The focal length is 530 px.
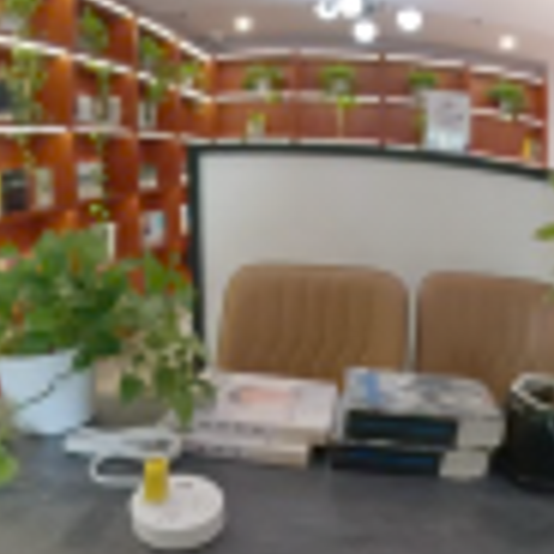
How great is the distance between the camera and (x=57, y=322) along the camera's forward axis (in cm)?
61.7

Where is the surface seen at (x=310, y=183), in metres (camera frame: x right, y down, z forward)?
(0.107, -0.305, 1.682)

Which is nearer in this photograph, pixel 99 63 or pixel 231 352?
pixel 231 352

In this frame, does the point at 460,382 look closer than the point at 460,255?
Yes

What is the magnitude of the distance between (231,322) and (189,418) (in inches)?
21.83

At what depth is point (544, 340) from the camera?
46.04 inches

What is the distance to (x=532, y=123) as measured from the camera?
14.610 feet

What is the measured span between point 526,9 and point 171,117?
2842 mm

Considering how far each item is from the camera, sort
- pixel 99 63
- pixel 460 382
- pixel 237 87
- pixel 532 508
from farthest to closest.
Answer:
pixel 237 87
pixel 99 63
pixel 460 382
pixel 532 508

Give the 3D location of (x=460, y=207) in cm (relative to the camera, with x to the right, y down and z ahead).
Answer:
(58.1, -24.4, 161.4)

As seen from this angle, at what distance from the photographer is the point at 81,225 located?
2.93 metres

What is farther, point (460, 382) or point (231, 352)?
point (231, 352)

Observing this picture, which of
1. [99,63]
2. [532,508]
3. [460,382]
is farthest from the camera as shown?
[99,63]

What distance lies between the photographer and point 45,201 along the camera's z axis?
260.6cm

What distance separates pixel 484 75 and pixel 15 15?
4.01m

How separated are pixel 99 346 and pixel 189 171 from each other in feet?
3.82

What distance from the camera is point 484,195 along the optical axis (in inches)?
62.81

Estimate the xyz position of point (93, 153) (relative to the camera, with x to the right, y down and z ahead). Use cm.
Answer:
(-110.6, -81.6, 309.7)

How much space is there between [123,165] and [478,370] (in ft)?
9.36

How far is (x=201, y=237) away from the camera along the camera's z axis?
5.800 ft

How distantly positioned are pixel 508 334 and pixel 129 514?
991 millimetres

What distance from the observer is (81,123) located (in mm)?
2825

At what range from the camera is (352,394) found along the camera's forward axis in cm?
65.5
